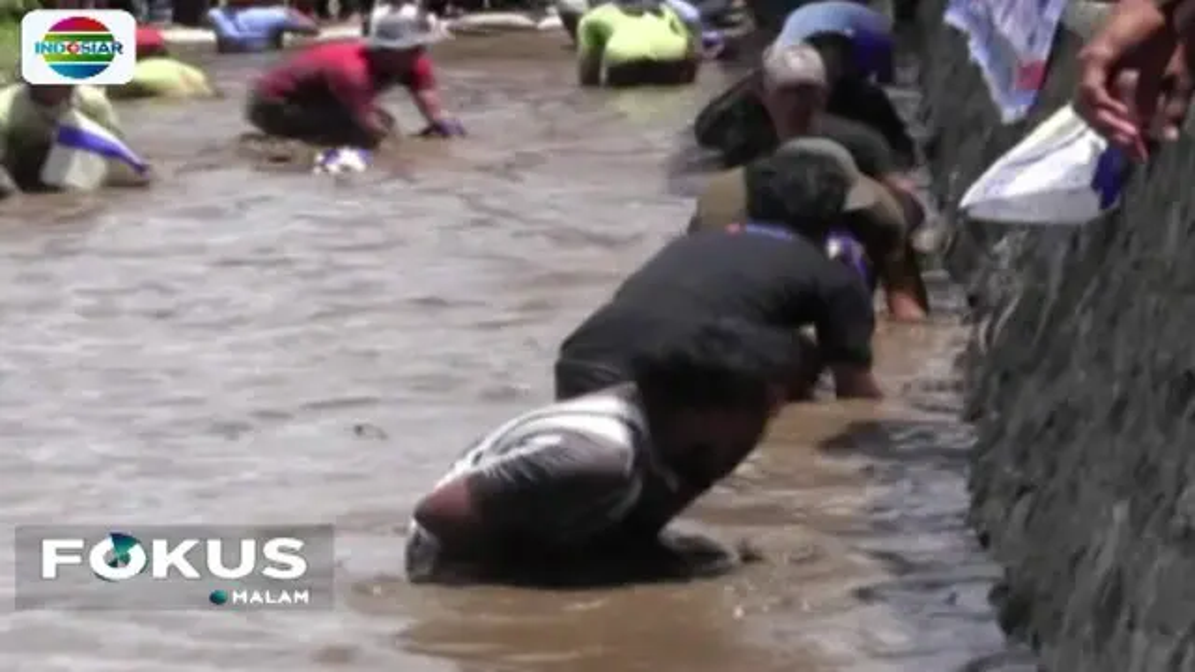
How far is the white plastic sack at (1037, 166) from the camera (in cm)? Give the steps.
Endpoints: (969, 217), (1085, 121)
True size ≈ 32.1 cm
Size in pixels = √((1085 - 969)² + (217 - 121)²) = 151 px
Focal length ≈ 2960 px
Depth = focal length × true size / size in pixels = 2960 × 32.1 / 151 = 629.2 cm
